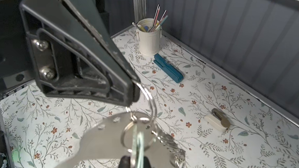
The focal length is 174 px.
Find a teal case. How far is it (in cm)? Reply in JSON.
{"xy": [167, 68], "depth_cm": 66.1}
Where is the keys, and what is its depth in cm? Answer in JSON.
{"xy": [140, 151], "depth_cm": 8.1}
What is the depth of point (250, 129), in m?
0.52
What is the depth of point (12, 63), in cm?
11.8
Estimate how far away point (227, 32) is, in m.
0.61
